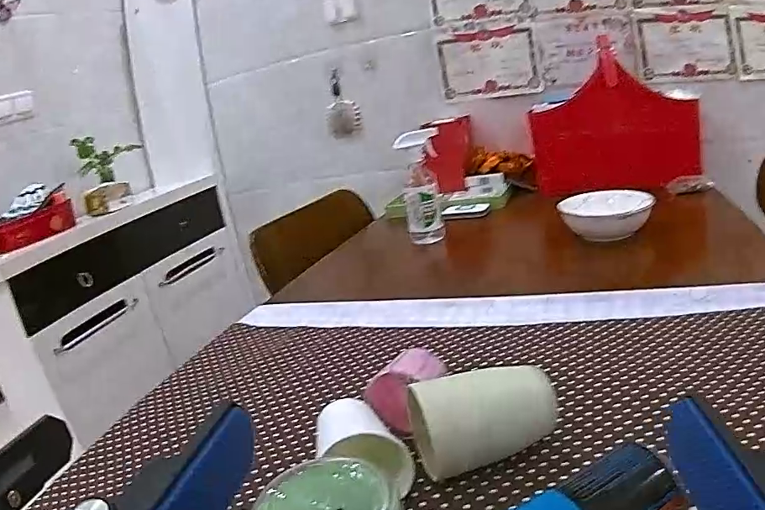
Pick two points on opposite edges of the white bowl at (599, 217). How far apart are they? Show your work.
True span ≈ 14.8 cm
Edges: (564, 219), (650, 213)
Span in pixels = sqrt((650 - 564)^2 + (219 - 213)^2) = 86 px
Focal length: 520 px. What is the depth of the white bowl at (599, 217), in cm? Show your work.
Depth = focal length * true span / span in pixels = 520 * 14.8 / 86 = 89.5 cm
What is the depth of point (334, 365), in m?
0.590
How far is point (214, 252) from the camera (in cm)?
163.3
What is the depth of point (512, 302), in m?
0.684
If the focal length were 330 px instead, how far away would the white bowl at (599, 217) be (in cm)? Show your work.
Depth = focal length * true span / span in pixels = 330 * 14.8 / 86 = 56.8 cm
